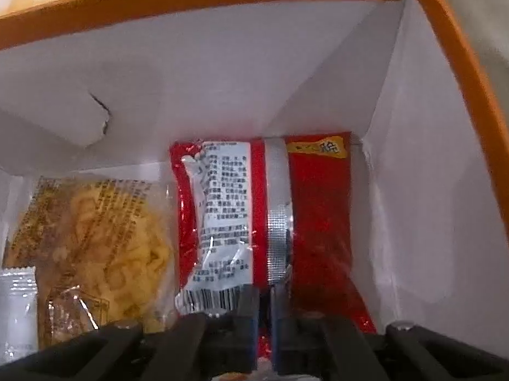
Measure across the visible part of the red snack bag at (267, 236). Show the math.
Physical size ≈ 7.4 cm
Edges: (179, 242), (349, 232)
Size in pixels = √((349 - 179)² + (242 - 232)²) = 170 px
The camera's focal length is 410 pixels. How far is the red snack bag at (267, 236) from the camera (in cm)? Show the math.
Distance from the camera = focal length × physical size / size in pixels = 410 × 7.4 / 170 = 17.8 cm
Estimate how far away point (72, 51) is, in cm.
13.5
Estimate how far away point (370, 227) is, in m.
0.20
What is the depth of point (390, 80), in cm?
15.9
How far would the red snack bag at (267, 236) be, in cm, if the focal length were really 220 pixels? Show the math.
Distance from the camera = focal length × physical size / size in pixels = 220 × 7.4 / 170 = 9.6 cm
